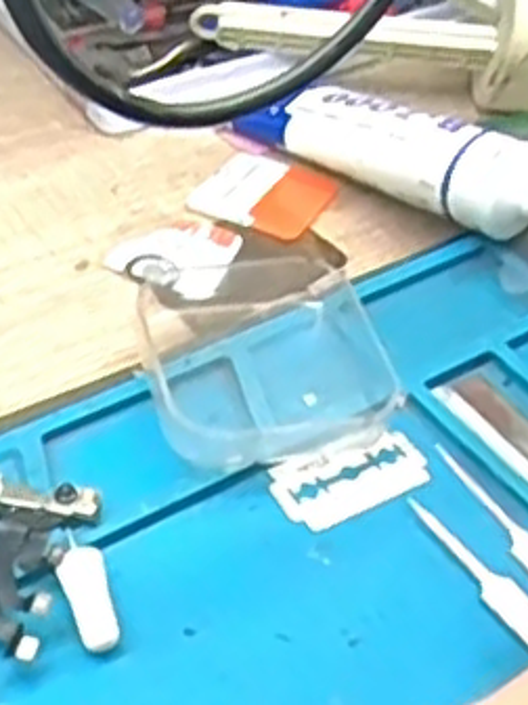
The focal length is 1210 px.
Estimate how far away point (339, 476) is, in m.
0.31
